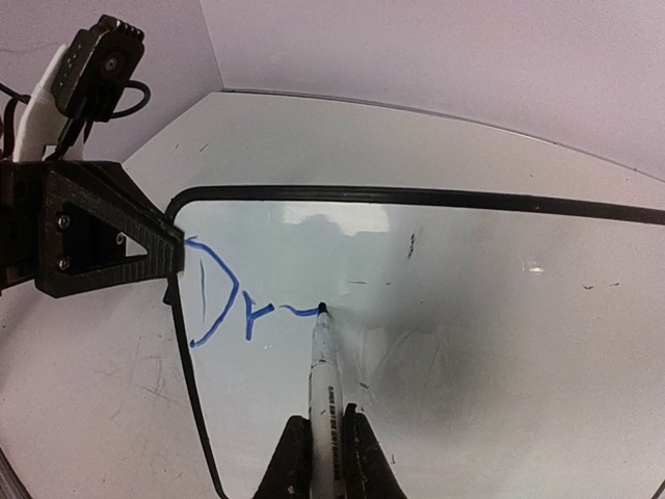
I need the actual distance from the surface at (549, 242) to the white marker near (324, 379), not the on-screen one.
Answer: 3.5 inches
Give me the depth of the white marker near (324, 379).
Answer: 4.0 inches
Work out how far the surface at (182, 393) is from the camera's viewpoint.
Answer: 11.2 inches
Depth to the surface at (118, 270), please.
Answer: 5.8 inches
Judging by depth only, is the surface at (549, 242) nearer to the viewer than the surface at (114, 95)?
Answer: yep
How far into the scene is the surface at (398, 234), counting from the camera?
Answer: 4.9 inches
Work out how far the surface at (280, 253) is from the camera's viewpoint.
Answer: 5.5 inches
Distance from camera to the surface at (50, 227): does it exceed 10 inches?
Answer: nope
